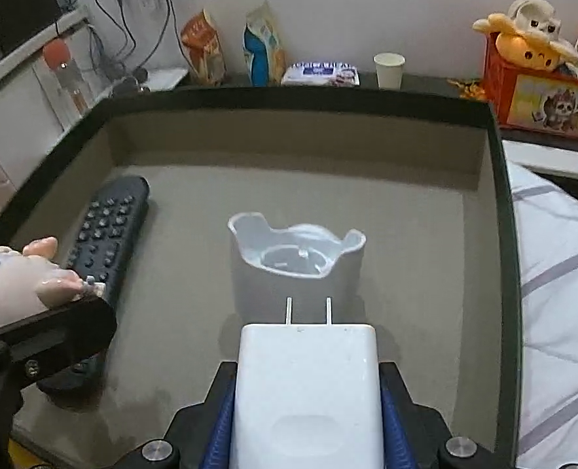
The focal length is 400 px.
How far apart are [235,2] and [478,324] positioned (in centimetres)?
106.4

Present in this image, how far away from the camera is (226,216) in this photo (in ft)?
0.811

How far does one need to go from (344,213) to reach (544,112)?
30.51 inches

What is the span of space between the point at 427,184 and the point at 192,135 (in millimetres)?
167

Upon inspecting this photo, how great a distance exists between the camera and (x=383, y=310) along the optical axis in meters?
0.189

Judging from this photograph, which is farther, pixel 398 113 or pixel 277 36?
pixel 277 36

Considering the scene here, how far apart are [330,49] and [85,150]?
89.8 centimetres

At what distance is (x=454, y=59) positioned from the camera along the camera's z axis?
0.941m

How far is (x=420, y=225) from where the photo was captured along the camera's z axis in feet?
0.728

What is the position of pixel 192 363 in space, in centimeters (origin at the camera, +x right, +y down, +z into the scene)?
(-4.7, 6.1, 18.3)

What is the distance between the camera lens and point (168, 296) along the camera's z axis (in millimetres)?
213

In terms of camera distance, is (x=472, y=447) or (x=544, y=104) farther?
(x=544, y=104)

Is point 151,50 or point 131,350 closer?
point 131,350

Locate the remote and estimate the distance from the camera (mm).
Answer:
[110,231], 228 mm

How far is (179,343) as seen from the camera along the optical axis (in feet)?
0.629

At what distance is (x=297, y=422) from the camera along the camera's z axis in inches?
3.62

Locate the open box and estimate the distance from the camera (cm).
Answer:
[313, 192], 25.1 cm

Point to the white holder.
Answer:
(297, 267)

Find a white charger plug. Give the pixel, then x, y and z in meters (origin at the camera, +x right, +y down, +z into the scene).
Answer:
[307, 408], at (0.004, 0.043, 0.094)

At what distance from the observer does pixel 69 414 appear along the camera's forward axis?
6.70 inches

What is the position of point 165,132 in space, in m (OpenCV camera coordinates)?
(-0.093, -0.078, 0.289)
